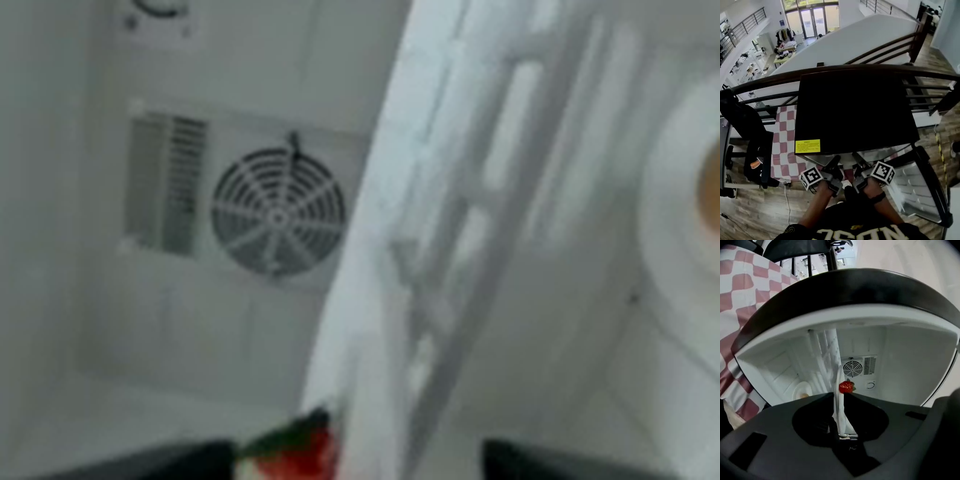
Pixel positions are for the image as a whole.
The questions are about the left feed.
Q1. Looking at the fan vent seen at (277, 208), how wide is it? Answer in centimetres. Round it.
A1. I'd put it at 8 centimetres.

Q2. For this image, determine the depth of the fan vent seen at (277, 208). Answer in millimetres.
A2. It's about 253 millimetres away.

